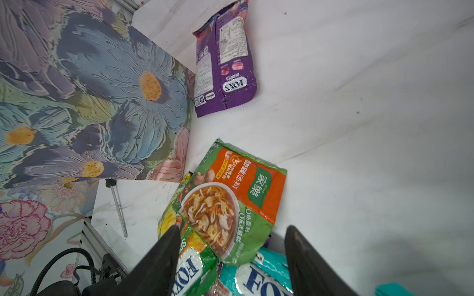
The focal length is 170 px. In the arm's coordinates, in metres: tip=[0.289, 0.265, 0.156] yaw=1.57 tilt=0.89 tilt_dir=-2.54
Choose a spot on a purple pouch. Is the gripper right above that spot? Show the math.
Purple pouch: at (226, 82)
Going straight down, the gripper lands at: (292, 205)
Gap right in the image ~ -0.082 m
Gap up in the image ~ 0.172 m
Image right, in the arm's axes = (cos(yaw), sin(yaw)) = (cos(1.57), sin(1.57)) = (0.001, 1.000)
Image up, in the arm's axes = (-sin(yaw), cos(yaw)) = (-1.000, 0.001)
Move = gap right * image right + gap up * image up = -0.082 * (0.001, 1.000) + 0.172 * (-1.000, 0.001) = (-0.172, -0.082) m
New position = tip + move = (0.289, 0.265) + (-0.172, -0.082) = (0.117, 0.183) m
Length of the move = sqrt((-0.172)**2 + (-0.082)**2) = 0.191 m
Lined up (within 0.02 m)? 0.191 >= 0.02, so no
